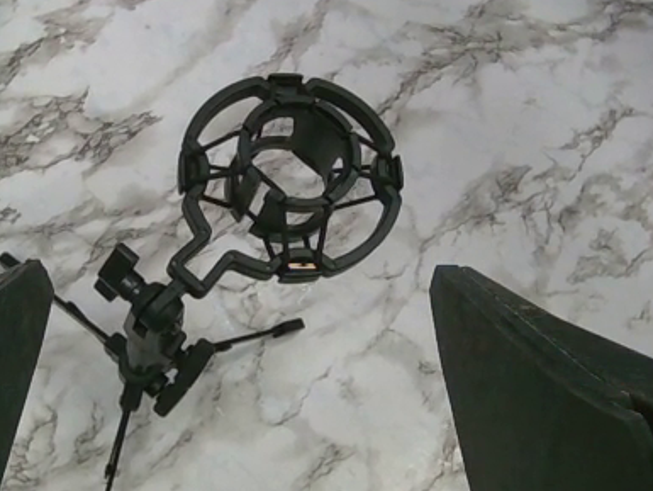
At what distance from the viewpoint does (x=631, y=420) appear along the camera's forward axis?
7.3cm

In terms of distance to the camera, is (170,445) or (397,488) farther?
(397,488)

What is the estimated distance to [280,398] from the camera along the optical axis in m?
0.44

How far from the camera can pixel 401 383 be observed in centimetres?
46.9

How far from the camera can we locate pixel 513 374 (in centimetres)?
10.5

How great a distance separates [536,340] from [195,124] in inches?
8.01

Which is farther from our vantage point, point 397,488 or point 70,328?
point 397,488

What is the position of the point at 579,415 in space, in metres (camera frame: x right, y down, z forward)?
(0.031, 0.020, 0.085)

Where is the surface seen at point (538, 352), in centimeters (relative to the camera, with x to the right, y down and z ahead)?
(3.0, 1.5, 9.7)

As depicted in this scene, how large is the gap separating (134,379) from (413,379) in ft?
0.67

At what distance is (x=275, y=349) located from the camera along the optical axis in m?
0.45

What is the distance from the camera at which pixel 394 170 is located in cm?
29.6

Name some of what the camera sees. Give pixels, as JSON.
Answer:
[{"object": "wire-ring cradle", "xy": [290, 179]}]

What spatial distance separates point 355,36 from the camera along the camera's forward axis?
561 millimetres

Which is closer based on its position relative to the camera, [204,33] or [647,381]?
[647,381]

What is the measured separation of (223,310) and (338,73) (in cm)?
22.3

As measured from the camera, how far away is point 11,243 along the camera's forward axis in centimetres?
41.6

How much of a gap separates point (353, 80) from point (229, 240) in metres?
0.18
